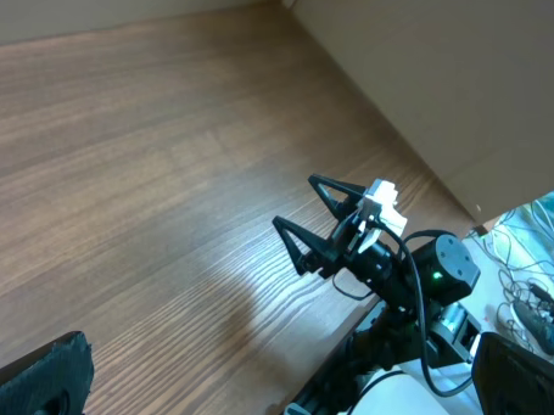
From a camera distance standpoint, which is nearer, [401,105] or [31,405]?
[31,405]

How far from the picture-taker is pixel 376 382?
590mm

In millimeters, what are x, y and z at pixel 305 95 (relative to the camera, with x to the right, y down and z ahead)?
(65, -259, 917)

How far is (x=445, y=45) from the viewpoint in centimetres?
84.3

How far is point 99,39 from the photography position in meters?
0.745

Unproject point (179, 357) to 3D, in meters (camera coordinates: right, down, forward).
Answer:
(-0.134, 0.206, 0.541)

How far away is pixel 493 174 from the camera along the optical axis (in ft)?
2.913

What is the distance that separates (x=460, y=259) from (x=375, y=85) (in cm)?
66.2

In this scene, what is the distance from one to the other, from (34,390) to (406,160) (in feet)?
3.178

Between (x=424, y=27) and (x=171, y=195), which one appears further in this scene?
(x=424, y=27)

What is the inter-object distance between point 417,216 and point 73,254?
2.236 ft

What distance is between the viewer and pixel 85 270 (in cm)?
54.5

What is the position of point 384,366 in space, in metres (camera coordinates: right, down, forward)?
(0.151, 0.225, 0.548)

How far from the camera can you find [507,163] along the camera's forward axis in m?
0.859

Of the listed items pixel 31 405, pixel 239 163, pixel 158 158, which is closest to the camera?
pixel 31 405

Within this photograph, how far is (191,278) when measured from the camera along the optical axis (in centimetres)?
60.1

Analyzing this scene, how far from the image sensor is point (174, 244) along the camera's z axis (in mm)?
616

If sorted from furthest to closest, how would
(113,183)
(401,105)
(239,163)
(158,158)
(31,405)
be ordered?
(401,105), (239,163), (158,158), (113,183), (31,405)

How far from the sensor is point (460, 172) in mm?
939

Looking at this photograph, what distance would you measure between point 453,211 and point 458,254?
553 millimetres

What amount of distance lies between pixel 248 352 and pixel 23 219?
36.6cm

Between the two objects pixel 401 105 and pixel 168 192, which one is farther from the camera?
pixel 401 105

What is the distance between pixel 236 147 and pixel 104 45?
0.311 m
